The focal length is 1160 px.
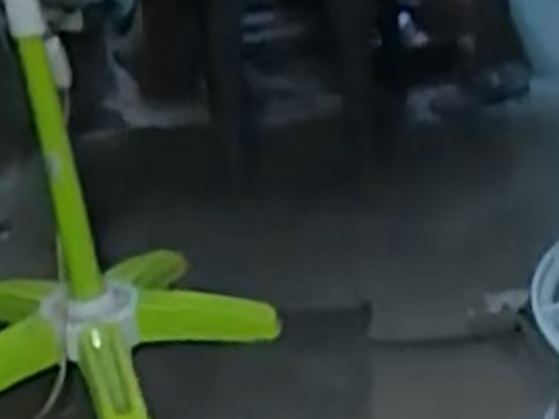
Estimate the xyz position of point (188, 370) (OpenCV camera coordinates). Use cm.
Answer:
(-12.3, 22.1, 160.8)

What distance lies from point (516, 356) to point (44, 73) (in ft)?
2.418

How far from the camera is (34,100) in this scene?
1611 mm

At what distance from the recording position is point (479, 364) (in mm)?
1489

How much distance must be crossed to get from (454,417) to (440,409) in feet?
0.099

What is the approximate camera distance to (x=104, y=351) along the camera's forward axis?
1.589 meters

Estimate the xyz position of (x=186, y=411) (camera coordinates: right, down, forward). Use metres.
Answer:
(-0.122, 0.269, 1.555)

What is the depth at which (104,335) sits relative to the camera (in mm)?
1623

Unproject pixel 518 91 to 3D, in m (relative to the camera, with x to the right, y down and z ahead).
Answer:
(0.543, -0.269, 2.608)

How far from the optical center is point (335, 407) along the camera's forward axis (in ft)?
4.913

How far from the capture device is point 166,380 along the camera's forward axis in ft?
5.240

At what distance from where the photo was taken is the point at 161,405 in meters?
1.571

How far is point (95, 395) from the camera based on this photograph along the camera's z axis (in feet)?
4.965

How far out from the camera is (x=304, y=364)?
160.4 cm
